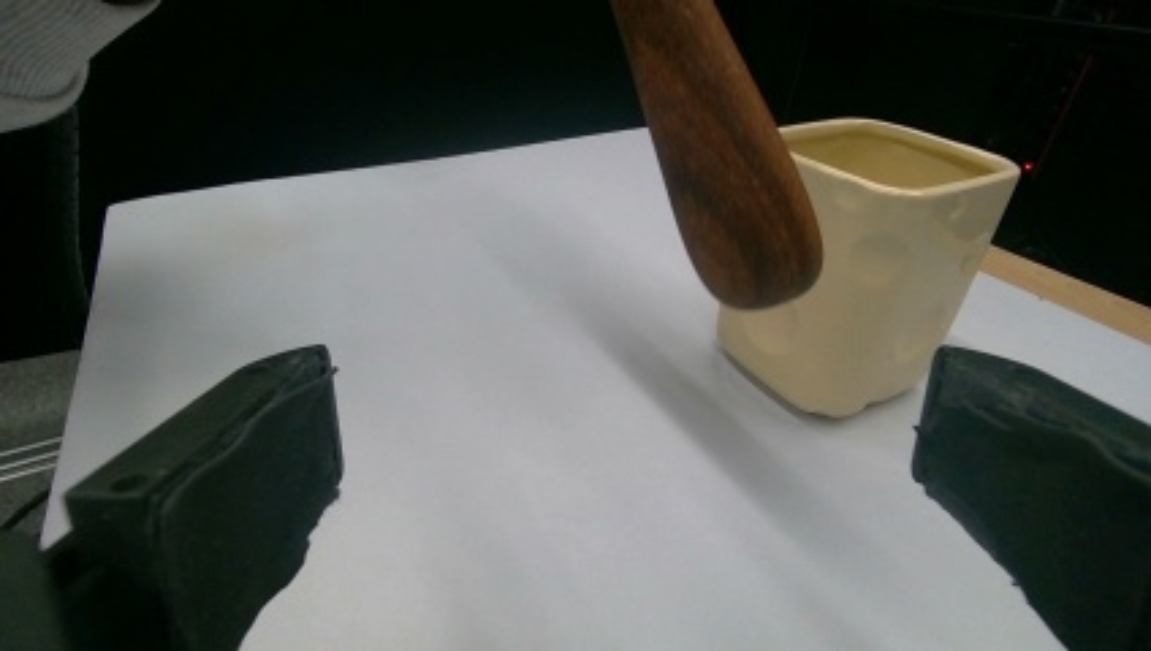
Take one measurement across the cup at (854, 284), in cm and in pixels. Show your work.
Physical size ~ 13.3 cm
Opposite edges: (810, 410), (909, 128)
Size in pixels = sqrt((909 - 810)**2 + (410 - 128)**2) = 299 px
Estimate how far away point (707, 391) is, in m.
0.278
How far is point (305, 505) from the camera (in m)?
0.078
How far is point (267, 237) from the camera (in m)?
0.393
